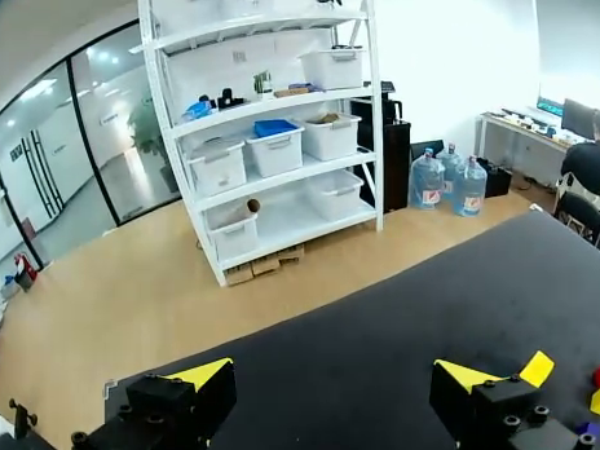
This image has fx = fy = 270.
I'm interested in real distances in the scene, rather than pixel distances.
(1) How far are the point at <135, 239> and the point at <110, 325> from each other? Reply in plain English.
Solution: The distance of the point at <135, 239> from the point at <110, 325> is about 3.5 ft.
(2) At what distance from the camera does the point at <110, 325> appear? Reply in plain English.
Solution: From where the picture was taken, the point at <110, 325> is about 4.5 ft away.
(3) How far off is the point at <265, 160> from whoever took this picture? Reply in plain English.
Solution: The distance between the lens and the point at <265, 160> is 4.5 ft.
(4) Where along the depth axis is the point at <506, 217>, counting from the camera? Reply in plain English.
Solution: From the viewpoint of this photo, the point at <506, 217> is 5.4 ft away.
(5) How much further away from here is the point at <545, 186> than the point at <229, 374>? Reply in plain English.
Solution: The camera's distance to the point at <545, 186> is greater than its distance to the point at <229, 374> by 6.0 ft.
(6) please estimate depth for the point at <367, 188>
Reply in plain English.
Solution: From the lens, the point at <367, 188> is about 5.9 ft away.
